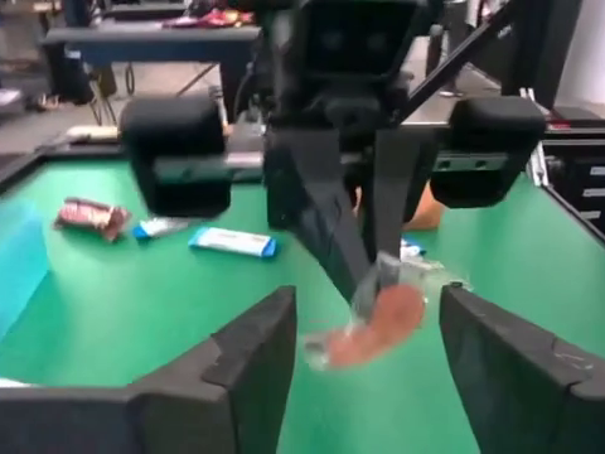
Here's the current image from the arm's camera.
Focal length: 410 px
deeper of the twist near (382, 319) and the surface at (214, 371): twist near (382, 319)
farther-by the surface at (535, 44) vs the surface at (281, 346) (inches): 18
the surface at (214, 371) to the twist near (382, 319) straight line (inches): 3
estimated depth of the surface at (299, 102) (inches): 7
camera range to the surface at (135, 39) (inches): 35
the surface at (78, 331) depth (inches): 14
